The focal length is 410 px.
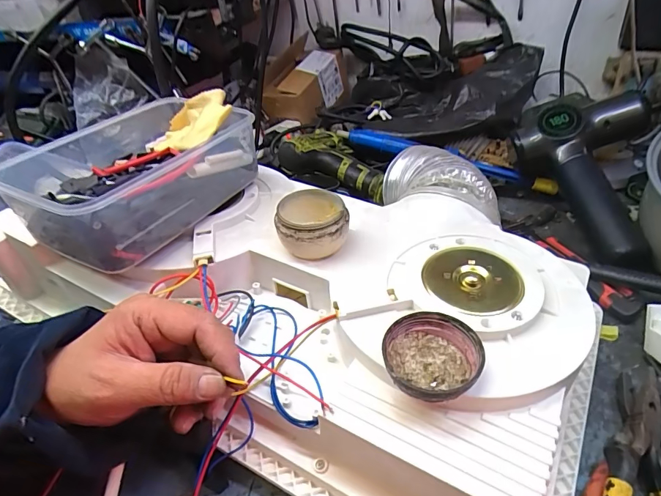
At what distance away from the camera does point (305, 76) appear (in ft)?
2.318

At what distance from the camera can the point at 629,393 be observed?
0.325 metres

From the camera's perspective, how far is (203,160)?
38.6 centimetres

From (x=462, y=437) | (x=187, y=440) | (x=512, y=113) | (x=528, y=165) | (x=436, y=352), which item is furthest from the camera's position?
(x=512, y=113)

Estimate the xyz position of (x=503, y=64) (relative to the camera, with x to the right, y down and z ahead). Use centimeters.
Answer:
(26.4, -27.7, 61.9)

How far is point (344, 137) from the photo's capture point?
0.658 meters

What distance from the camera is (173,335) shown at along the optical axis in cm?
26.9

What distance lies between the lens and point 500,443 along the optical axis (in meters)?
0.241

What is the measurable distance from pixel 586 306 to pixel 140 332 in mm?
322

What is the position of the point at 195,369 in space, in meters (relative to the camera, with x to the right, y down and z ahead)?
(-0.083, 0.076, 0.262)

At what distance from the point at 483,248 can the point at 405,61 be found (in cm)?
45.2

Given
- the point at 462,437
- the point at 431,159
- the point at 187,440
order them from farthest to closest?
1. the point at 431,159
2. the point at 187,440
3. the point at 462,437

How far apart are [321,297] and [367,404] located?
0.382 ft

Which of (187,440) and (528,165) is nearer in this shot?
(187,440)

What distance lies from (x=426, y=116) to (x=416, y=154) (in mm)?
227

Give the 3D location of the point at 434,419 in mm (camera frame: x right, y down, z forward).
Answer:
(67, 110, 257)

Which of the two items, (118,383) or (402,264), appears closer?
(118,383)

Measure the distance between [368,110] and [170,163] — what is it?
43.3 cm

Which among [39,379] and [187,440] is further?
[187,440]

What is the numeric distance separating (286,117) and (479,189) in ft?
1.304

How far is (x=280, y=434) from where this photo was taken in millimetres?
316

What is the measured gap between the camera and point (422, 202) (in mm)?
426

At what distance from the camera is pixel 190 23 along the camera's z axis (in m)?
0.553
